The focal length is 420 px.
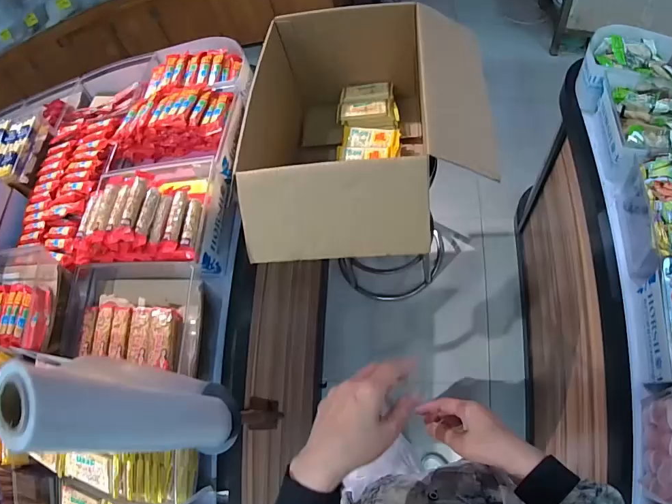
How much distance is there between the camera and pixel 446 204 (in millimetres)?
1505

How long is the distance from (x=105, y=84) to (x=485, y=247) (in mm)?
1385

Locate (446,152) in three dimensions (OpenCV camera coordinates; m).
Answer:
(0.160, -0.148, 0.591)

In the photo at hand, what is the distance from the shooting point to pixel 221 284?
31.38 inches

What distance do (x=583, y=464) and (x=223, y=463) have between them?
28.89 inches

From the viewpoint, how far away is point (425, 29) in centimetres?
67.5

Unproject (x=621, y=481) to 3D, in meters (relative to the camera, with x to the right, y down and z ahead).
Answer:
(0.484, 0.402, 0.521)

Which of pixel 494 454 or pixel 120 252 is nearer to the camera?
pixel 494 454

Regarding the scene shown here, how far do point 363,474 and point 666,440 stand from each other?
506mm

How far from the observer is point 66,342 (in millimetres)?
695

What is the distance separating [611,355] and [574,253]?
0.298m

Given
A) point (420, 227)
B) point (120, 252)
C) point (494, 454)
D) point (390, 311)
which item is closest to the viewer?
point (494, 454)

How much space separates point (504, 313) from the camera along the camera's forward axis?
1335 millimetres

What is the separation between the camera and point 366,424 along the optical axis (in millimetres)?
326

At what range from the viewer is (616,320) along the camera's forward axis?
24.56 inches

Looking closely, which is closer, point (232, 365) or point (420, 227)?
point (420, 227)

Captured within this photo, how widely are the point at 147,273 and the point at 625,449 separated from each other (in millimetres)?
915

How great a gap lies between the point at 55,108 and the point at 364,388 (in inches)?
46.48

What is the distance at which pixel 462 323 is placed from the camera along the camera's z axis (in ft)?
4.422

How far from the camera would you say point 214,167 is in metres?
0.745

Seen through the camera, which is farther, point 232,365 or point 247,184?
point 232,365

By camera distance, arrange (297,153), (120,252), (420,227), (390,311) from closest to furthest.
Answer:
(420,227)
(120,252)
(297,153)
(390,311)

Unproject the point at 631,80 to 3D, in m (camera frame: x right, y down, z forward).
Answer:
(0.613, -0.377, 0.673)
